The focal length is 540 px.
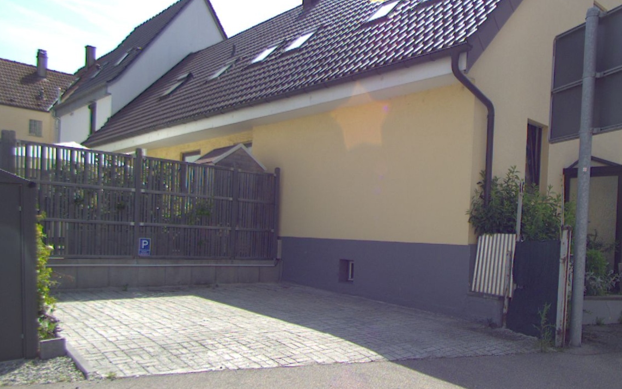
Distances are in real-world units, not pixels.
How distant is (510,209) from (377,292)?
110 inches

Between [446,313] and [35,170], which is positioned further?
[35,170]

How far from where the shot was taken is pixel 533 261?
6.99m

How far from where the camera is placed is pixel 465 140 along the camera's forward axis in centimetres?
810

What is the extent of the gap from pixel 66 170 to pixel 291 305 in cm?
446

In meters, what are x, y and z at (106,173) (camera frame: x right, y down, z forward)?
(-3.53, -0.33, 9.95)

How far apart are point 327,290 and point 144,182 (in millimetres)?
3850

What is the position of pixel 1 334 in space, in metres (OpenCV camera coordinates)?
(-2.81, 1.24, 5.19)

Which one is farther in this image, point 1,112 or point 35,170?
point 1,112

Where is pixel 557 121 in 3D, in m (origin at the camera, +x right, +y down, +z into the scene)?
(3.51, -1.01, 7.41)

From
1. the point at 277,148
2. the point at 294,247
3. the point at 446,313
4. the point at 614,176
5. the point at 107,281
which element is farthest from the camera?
the point at 277,148

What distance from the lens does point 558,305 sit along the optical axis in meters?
6.49

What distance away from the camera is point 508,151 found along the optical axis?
28.7ft

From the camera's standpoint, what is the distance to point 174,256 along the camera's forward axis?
10.6 meters

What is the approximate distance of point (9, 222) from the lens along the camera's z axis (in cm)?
529

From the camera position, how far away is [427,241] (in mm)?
8503

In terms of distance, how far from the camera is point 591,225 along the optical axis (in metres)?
9.12

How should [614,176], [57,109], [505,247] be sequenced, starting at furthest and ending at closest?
[57,109] → [614,176] → [505,247]

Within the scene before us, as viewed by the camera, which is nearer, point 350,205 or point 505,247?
point 505,247

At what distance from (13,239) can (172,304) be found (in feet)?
9.82

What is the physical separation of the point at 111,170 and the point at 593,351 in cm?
825

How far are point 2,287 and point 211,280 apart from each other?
5.77 meters

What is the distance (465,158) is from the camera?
8072 mm
